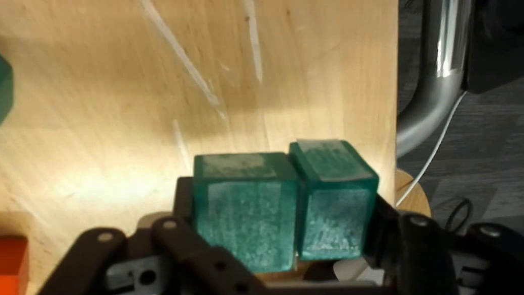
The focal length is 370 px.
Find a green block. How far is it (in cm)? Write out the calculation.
Pixel: (244, 183)
Edges: (195, 212), (295, 212)
Apparent size = 295 - 195 = 100 px
Actual size ≈ 3.7 cm
Distance = focal length · actual size / apparent size = 370 · 3.7 / 100 = 13.7 cm
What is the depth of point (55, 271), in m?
0.10
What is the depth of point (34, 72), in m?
0.17
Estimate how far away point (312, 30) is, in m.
0.19
